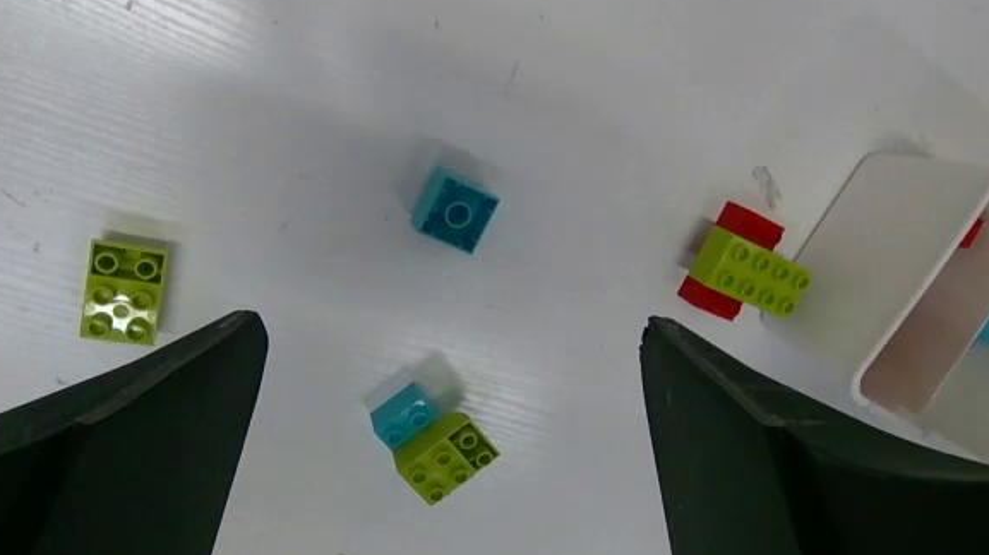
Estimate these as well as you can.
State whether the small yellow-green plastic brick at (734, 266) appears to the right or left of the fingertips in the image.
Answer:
right
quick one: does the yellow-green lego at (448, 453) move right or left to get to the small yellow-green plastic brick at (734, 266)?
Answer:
right
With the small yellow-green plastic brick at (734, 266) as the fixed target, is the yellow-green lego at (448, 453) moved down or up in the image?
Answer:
up
